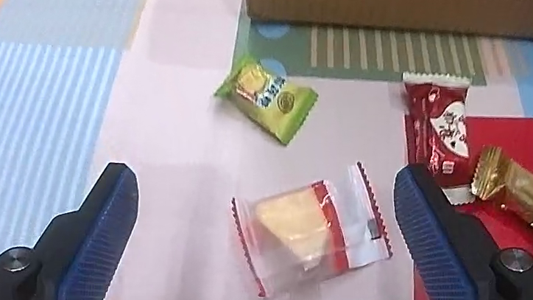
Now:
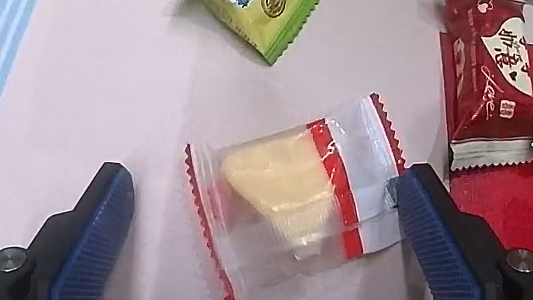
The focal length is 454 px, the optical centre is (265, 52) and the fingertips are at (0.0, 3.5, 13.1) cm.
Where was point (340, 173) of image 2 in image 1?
[333, 215]
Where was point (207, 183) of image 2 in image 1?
[245, 223]
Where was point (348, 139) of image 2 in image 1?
[339, 193]
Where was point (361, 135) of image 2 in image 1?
[348, 191]
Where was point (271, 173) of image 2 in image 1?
[288, 215]
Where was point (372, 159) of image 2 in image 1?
[355, 206]
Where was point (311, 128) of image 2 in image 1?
[314, 186]
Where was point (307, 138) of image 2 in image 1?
[311, 192]
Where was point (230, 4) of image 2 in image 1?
[256, 105]
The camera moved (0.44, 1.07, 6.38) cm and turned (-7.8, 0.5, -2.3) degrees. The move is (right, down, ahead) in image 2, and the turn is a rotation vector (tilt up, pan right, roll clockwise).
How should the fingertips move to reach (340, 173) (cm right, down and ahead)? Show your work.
Match in image 1: (333, 215)
Lens distortion: too large to triangulate
Depth by eye ≈ 11.1 cm
Right of the camera = (x − centre x) × depth / focal length = (340 − 265) × 11.1 / 454 = 1.8 cm
Down from the camera = (y − centre y) × depth / focal length = (173 − 52) × 11.1 / 454 = 3.0 cm
From the fingertips = (right, down, depth) − fingertips = (1.8, 3.0, 11.1) − (0.0, 3.5, 13.1) = (1.8, -0.5, -2.0) cm
Between the fingers? yes
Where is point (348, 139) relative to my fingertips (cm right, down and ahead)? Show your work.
Match in image 1: (339, 193)
Lens distortion: too large to triangulate
Depth by eye ≈ 12.0 cm
Right of the camera = (x − centre x) × depth / focal length = (348 − 265) × 12.0 / 454 = 2.2 cm
Down from the camera = (y − centre y) × depth / focal length = (139 − 52) × 12.0 / 454 = 2.3 cm
From the fingertips = (right, down, depth) − fingertips = (2.2, 2.3, 12.0) − (0.0, 3.5, 13.1) = (2.2, -1.2, -1.1) cm
Between the fingers? maybe
